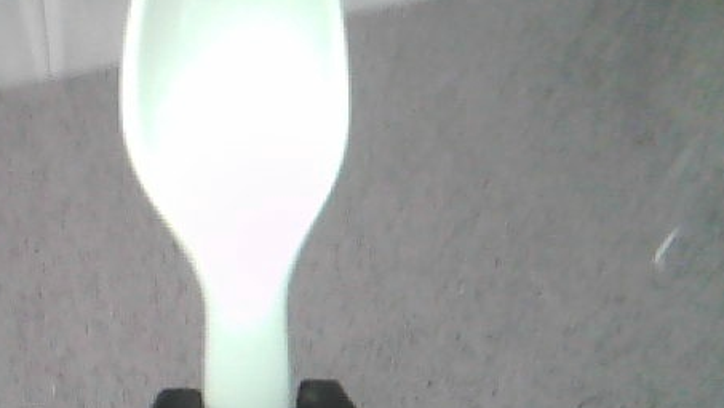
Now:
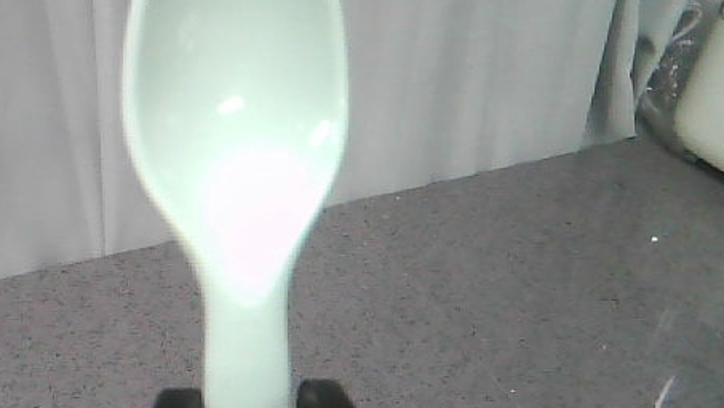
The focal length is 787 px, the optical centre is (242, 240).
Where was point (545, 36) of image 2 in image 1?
out of view
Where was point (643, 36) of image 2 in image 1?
out of view
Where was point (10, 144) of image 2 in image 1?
out of view
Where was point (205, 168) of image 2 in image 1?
moved
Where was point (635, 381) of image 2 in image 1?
[667, 244]
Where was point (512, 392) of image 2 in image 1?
[525, 257]
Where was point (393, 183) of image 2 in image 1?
out of view
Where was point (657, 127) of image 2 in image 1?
out of view
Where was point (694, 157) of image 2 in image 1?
out of view
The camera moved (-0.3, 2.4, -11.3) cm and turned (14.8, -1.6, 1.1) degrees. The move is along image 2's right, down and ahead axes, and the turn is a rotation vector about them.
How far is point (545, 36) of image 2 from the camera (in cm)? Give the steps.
In image 1: out of view, so can't triangulate
Depth by eye ~ 81.2 cm
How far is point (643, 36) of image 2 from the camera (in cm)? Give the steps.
In image 1: out of view, so can't triangulate
Depth by eye ~ 89.8 cm
